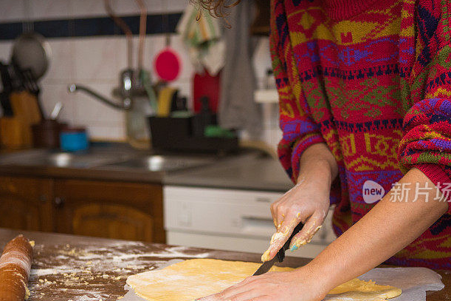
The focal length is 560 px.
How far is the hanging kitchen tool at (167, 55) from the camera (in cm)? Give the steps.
Opposite edges: (167, 33), (165, 83)
Real size across the line of sight ≈ 21.9 cm
Size in the image = √((167 - 165)² + (83 - 33)²) = 50 px
Depth = focal length · real size / size in the image = 560 · 21.9 / 50 = 245.3 cm
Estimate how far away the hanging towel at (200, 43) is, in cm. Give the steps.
Opposite edges: (188, 5), (218, 72)
Real size across the line of sight ≈ 30.9 cm
Size in the image = √((218 - 188)² + (72 - 5)²) = 73 px
Depth = focal length · real size / size in the image = 560 · 30.9 / 73 = 237.0 cm
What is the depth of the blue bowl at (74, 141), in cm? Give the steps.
Opposite edges: (59, 140), (89, 140)
Real size across the line of sight ≈ 13.9 cm
Size in the image = 89 - 59 = 30 px
Depth = focal length · real size / size in the image = 560 · 13.9 / 30 = 259.5 cm
